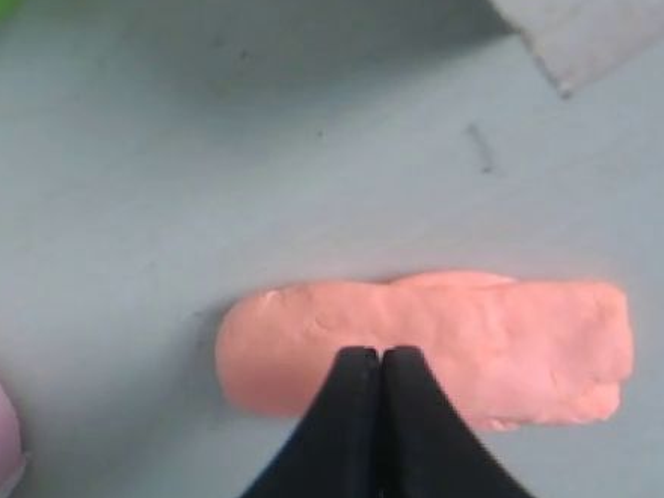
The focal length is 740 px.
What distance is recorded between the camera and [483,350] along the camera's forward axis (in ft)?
0.452

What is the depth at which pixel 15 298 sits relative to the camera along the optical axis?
0.574 feet

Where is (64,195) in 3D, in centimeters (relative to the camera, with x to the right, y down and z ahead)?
(-5.6, -1.2, 16.1)

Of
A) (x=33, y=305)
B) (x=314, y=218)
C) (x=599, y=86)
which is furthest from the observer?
(x=33, y=305)

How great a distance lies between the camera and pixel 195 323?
16.7 centimetres

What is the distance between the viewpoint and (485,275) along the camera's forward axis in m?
0.142

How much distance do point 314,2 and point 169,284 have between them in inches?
2.71

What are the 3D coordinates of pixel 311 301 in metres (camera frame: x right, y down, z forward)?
(-0.004, 0.010, 0.147)

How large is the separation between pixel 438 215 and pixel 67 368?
0.096m

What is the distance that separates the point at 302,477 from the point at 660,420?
10.0 centimetres

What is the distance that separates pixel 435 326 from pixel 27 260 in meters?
0.092

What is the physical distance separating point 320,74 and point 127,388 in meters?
0.089

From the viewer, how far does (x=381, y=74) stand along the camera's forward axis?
0.135m

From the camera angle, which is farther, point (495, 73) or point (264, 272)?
point (264, 272)

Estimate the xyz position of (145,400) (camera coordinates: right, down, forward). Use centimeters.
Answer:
(-4.3, 3.5, 17.9)

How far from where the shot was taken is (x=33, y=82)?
15.2 cm

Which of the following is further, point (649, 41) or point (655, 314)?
point (655, 314)

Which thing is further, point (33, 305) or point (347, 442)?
point (33, 305)

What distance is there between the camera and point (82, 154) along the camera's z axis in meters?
0.156

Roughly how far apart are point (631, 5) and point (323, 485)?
0.057m

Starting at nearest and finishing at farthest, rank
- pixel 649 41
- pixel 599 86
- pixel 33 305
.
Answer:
1. pixel 649 41
2. pixel 599 86
3. pixel 33 305

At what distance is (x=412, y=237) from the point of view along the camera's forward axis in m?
0.147

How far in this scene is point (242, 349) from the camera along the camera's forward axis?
6.01 inches
